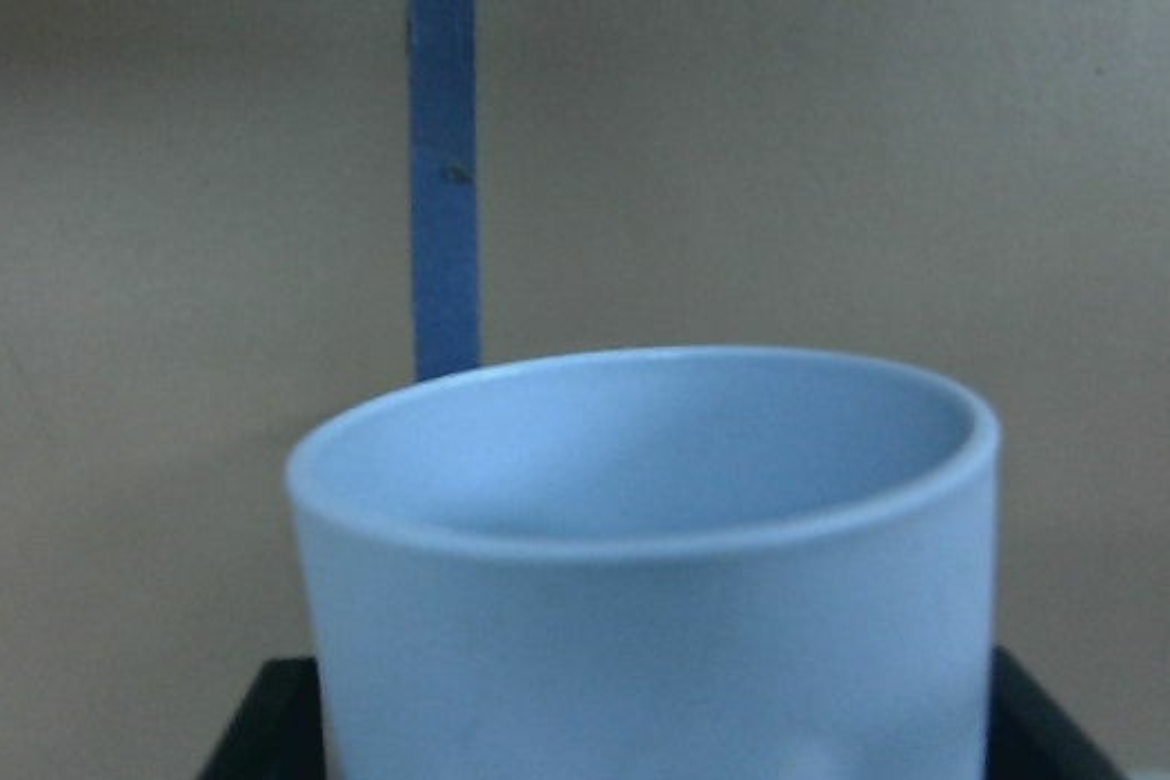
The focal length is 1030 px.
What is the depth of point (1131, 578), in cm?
17.4
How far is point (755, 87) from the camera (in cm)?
16.3
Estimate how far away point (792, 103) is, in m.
0.164
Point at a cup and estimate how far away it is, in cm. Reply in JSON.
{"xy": [668, 590], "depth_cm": 12.0}
